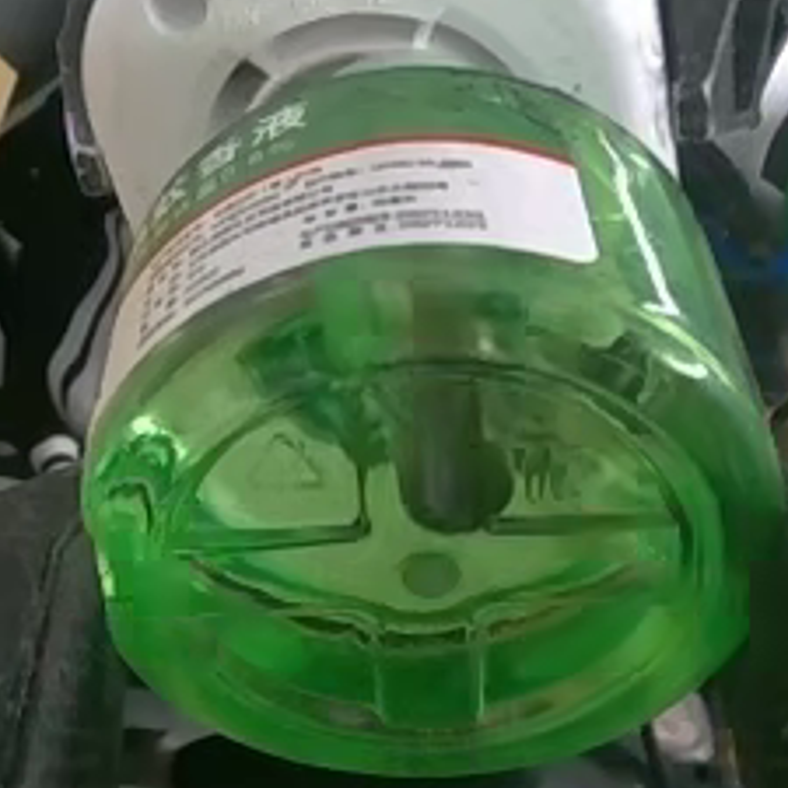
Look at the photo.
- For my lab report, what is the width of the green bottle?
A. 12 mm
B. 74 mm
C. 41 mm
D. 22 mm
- C. 41 mm
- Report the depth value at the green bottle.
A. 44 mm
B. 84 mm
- B. 84 mm
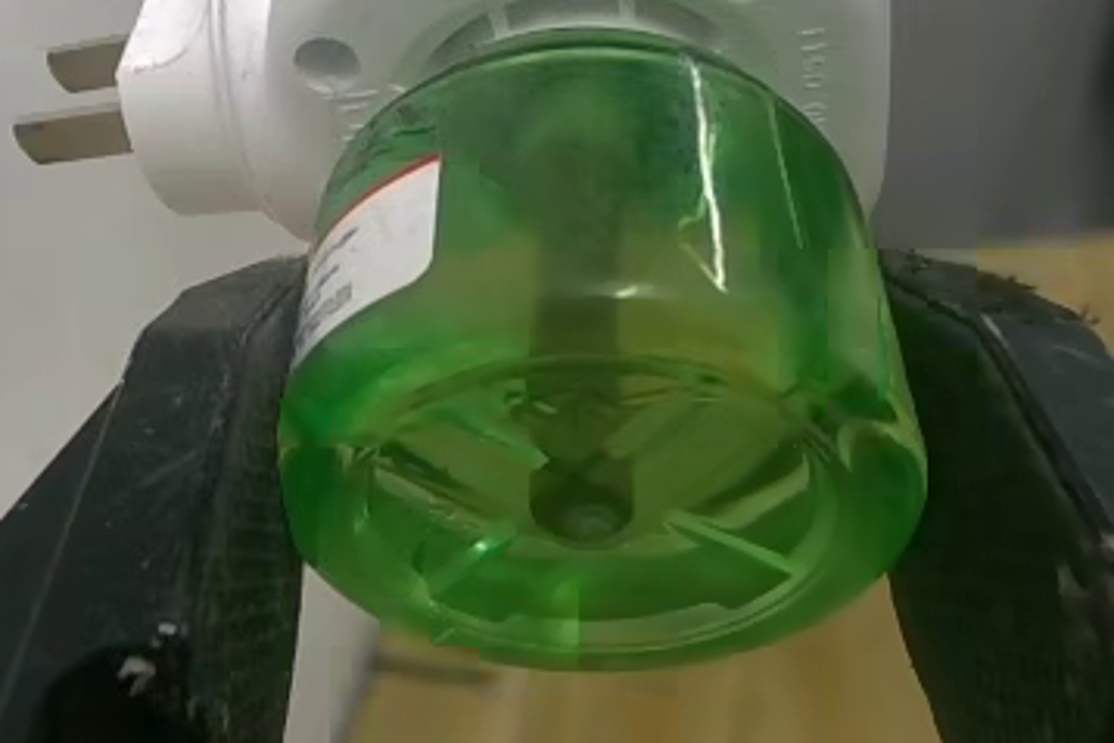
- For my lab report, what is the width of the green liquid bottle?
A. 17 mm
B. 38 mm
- B. 38 mm
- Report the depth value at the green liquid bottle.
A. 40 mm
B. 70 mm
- B. 70 mm
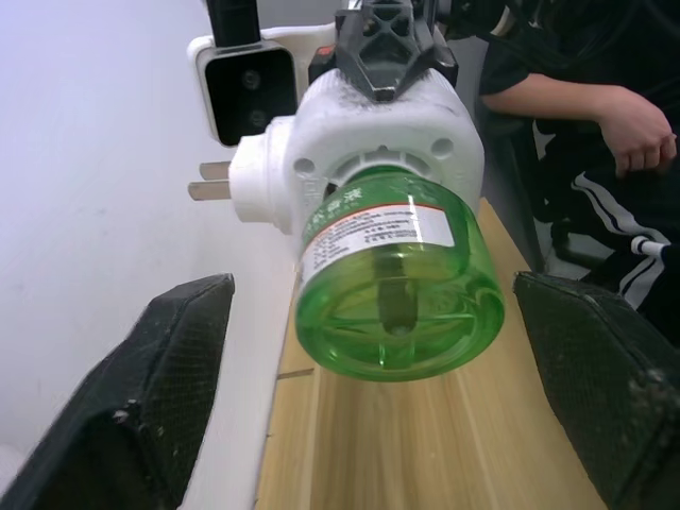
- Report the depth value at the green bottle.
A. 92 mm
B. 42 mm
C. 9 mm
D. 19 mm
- A. 92 mm
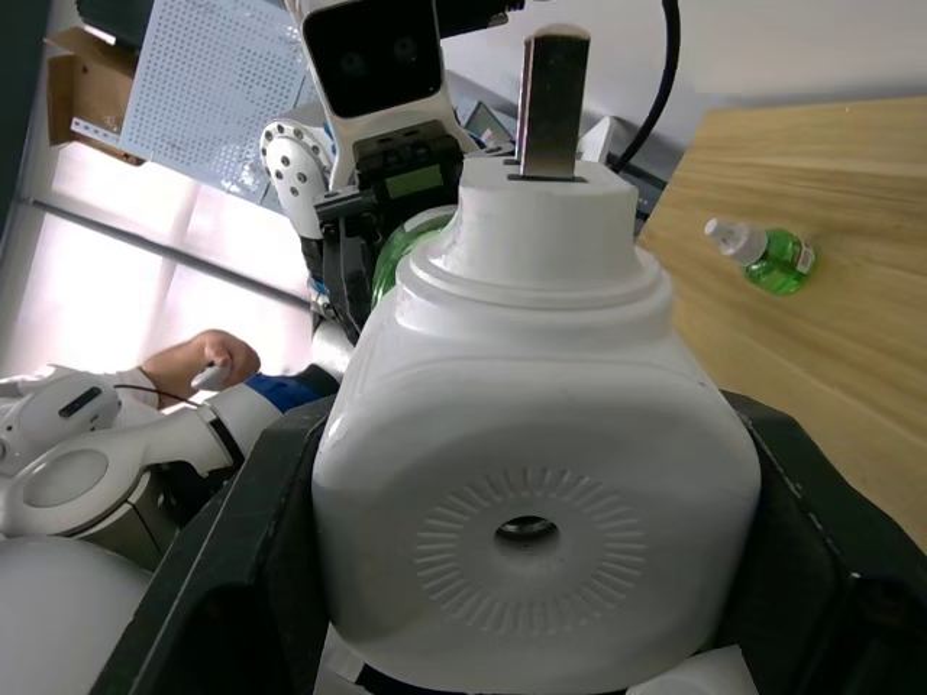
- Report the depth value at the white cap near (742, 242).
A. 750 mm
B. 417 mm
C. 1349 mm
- B. 417 mm
